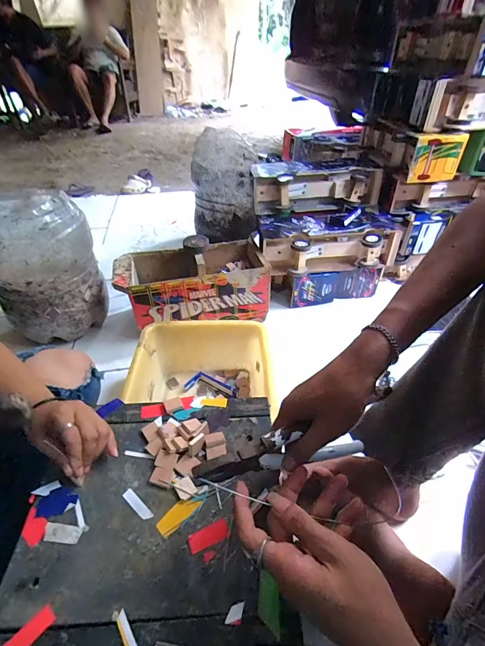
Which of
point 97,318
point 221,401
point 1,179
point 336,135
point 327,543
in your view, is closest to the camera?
point 327,543

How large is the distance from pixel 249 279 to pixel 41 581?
25.58 inches

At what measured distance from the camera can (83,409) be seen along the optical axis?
1.312 ft

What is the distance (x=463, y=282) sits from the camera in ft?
1.09

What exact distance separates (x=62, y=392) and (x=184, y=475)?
0.832 ft

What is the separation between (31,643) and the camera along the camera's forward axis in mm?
282

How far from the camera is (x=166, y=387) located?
745 mm

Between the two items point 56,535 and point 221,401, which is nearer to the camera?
point 56,535

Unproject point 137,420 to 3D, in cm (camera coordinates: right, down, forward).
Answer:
(-14.2, 13.3, 45.4)

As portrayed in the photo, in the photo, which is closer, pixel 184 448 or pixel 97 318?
pixel 184 448

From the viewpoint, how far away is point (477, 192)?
38.00 inches

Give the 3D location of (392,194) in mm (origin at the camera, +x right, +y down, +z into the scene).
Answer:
(437, -375, 975)

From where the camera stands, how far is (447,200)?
97.1cm

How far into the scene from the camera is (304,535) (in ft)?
0.90

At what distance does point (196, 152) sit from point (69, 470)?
1074 millimetres

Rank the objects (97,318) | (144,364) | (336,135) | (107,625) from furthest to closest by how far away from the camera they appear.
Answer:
(336,135) → (97,318) → (144,364) → (107,625)

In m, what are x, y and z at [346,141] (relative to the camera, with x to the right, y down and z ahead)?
(0.387, -0.676, 1.239)

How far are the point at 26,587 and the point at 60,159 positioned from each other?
2.66 m

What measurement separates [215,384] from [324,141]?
1.01 metres

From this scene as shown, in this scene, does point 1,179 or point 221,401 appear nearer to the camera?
point 221,401

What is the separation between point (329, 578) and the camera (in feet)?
0.80

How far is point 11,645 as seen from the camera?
281 mm

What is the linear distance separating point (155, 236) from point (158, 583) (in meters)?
1.16
